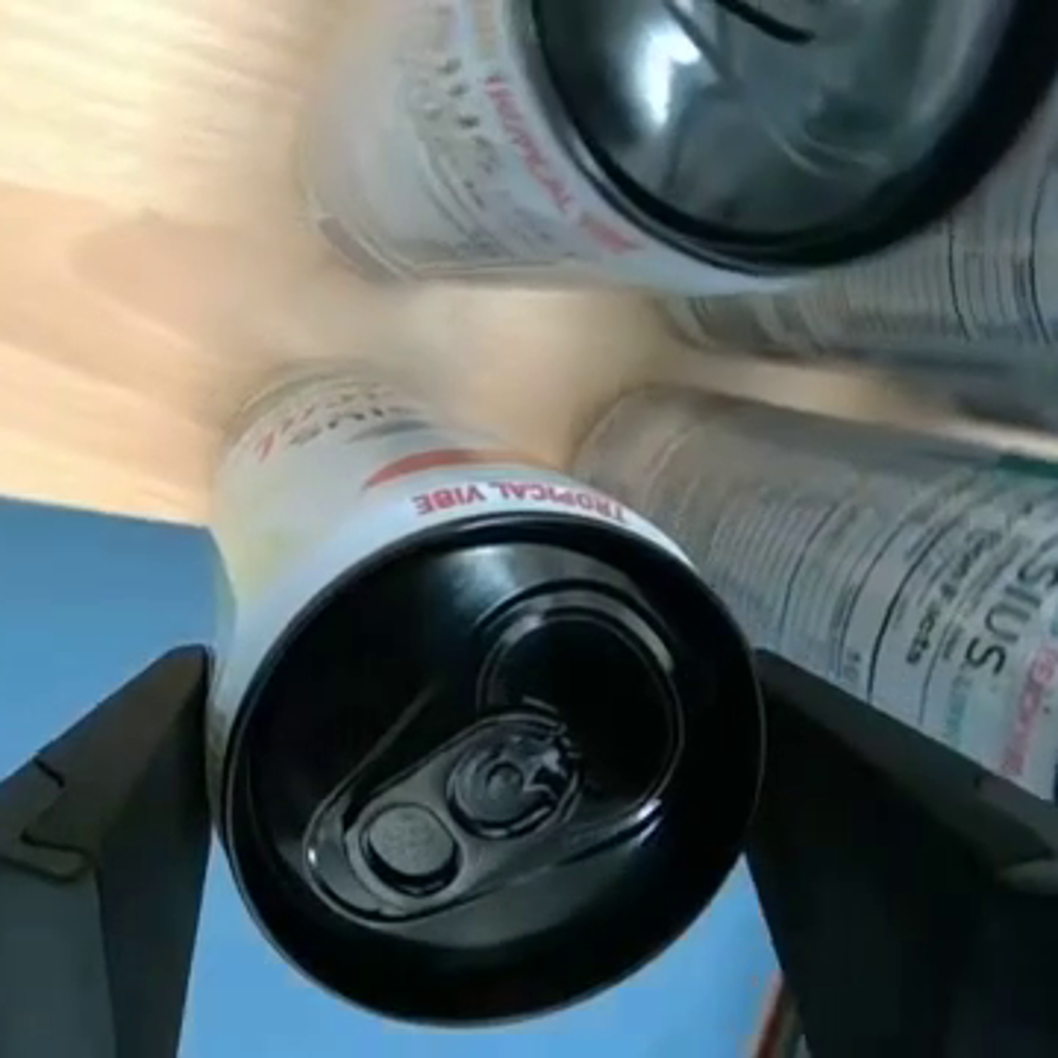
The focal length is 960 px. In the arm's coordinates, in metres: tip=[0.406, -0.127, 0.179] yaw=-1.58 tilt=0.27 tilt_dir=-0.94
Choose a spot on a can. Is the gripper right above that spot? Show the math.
Can: pixel (454, 747)
Going straight down, the gripper lands at: (481, 696)
Gap right in the image ≈ -0.009 m
Gap up in the image ≈ 0.003 m
Image right, in the arm's axes = (cos(yaw), sin(yaw)) = (cos(-1.58), sin(-1.58)) = (-0.009, -1.000)
Image up, in the arm's axes = (-sin(yaw), cos(yaw)) = (1.000, -0.009)
Move = gap right * image right + gap up * image up = -0.009 * (-0.009, -1.000) + 0.003 * (1.000, -0.009) = (0.003, 0.009) m
Goal = tip + move = (0.406, -0.127) + (0.003, 0.009) = (0.409, -0.118) m
Distance to move = sqrt(0.003^2 + 0.009^2) = 0.009 m
Lined up (within 0.02 m)? 0.009 < 0.02, so yes
